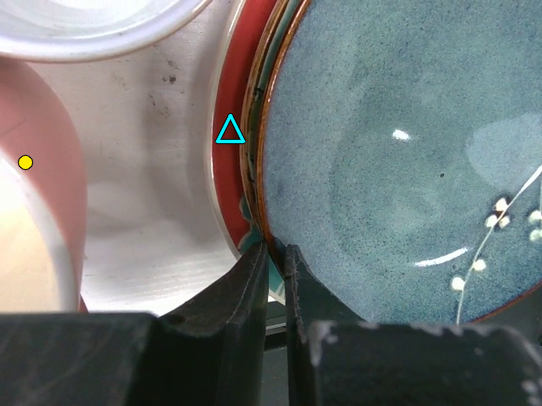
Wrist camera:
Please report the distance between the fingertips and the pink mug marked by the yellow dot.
approx. 106 mm
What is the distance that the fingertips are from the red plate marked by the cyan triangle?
approx. 52 mm
